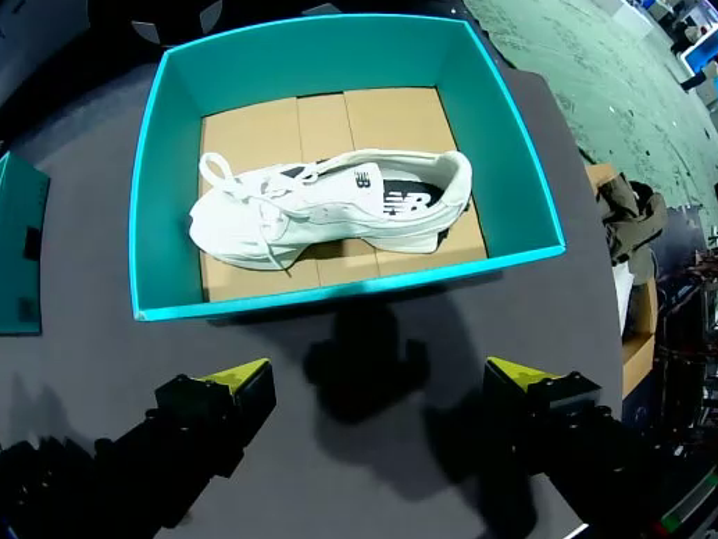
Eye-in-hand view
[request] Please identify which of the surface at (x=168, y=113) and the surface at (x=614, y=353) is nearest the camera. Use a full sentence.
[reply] For the surface at (x=168, y=113) versus the surface at (x=614, y=353), closer to the camera is the surface at (x=168, y=113).
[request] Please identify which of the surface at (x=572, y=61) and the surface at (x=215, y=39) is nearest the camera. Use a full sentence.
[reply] For the surface at (x=572, y=61) versus the surface at (x=215, y=39), closer to the camera is the surface at (x=215, y=39).
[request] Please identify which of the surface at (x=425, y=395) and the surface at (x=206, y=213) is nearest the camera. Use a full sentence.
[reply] For the surface at (x=425, y=395) versus the surface at (x=206, y=213), closer to the camera is the surface at (x=206, y=213).
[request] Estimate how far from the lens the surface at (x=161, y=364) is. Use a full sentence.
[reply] Judging by eye, the surface at (x=161, y=364) is 30.3 cm from the camera.
